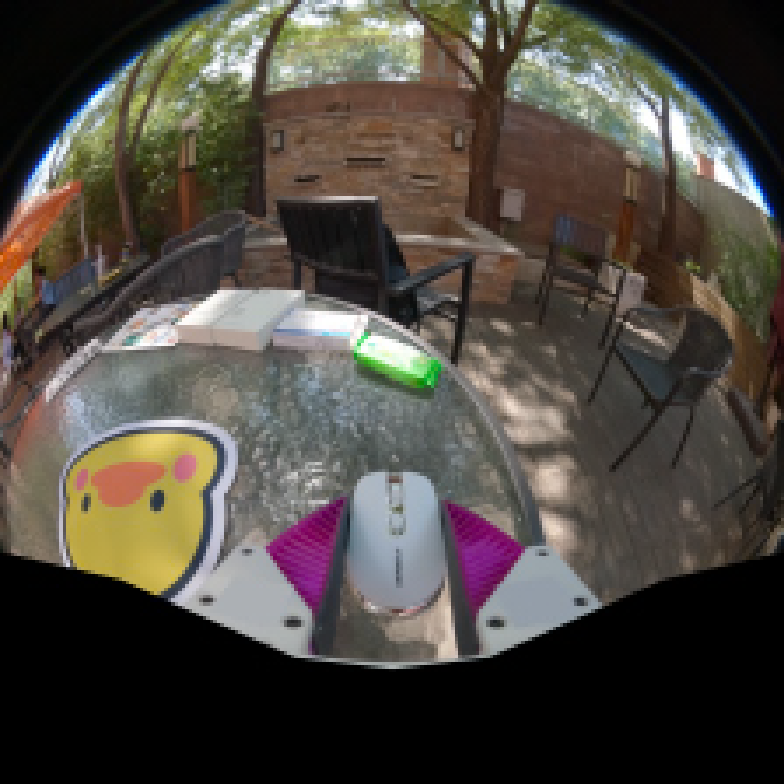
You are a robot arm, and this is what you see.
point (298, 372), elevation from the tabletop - 0 millimeters
